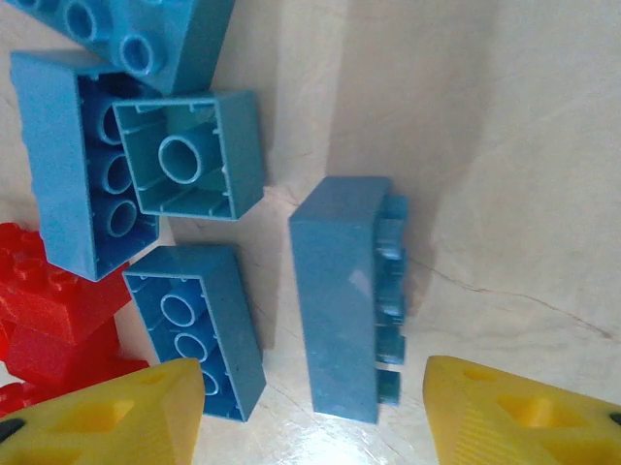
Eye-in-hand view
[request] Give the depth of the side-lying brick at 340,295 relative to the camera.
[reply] 9.1 cm
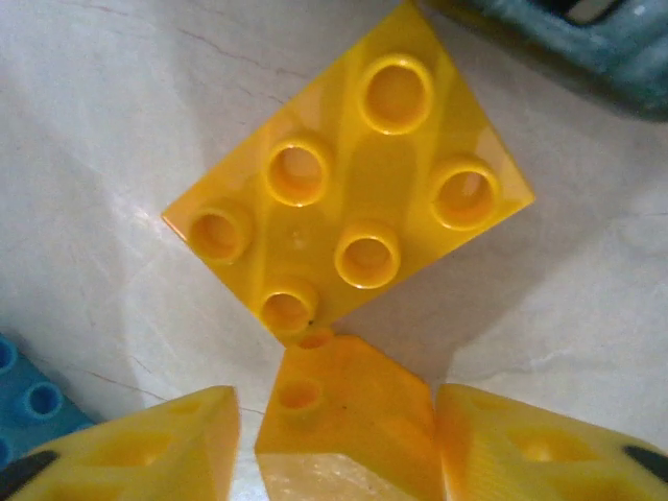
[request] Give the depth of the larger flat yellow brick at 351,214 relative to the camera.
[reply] 6.0 cm
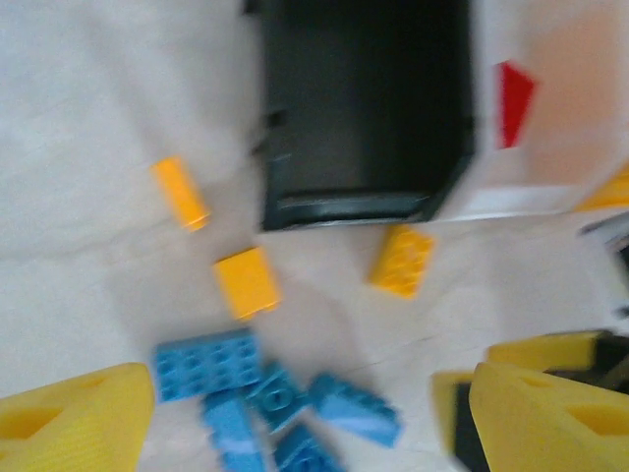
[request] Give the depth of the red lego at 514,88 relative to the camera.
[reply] 25.8 cm
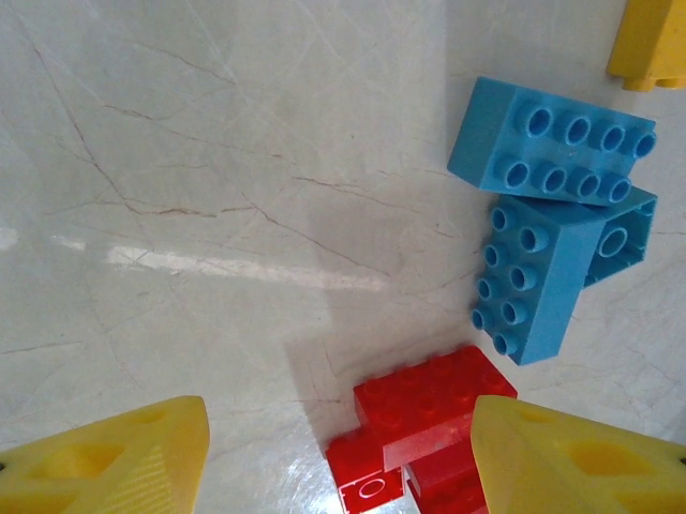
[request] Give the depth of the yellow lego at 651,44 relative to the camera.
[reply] 13.2 cm
